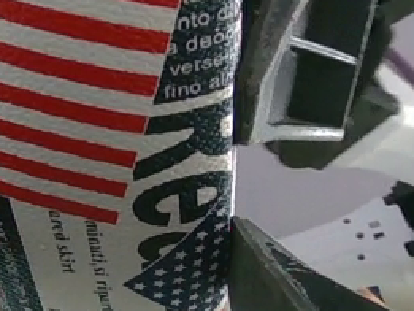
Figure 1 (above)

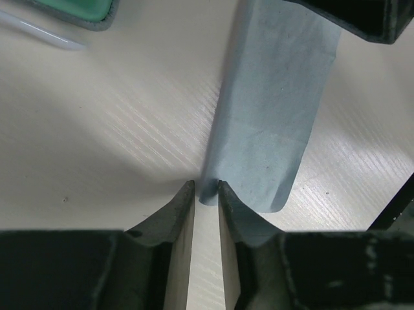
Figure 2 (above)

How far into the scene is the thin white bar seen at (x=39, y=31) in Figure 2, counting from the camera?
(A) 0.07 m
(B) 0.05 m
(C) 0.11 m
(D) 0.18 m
(C)
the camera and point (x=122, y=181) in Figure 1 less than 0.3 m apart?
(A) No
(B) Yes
(B)
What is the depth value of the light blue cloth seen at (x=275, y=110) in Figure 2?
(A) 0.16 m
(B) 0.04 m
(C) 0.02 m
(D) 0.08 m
(A)
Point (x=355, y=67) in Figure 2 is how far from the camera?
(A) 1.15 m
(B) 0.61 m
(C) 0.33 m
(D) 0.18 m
(D)
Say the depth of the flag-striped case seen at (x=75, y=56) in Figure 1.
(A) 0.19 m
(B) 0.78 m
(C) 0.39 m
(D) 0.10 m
(D)
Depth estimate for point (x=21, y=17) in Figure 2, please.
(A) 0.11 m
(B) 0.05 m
(A)
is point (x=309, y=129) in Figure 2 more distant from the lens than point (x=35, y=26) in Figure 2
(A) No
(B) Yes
(B)
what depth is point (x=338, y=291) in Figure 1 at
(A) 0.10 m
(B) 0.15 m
(A)
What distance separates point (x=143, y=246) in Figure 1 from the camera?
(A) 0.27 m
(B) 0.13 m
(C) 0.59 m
(B)
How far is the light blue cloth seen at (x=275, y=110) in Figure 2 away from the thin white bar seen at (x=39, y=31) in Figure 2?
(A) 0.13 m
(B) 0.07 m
(A)
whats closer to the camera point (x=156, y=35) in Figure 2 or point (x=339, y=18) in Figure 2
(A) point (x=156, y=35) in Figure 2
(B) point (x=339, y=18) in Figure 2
(B)
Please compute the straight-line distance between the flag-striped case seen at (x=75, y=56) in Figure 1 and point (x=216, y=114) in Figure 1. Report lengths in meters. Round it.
0.03 m
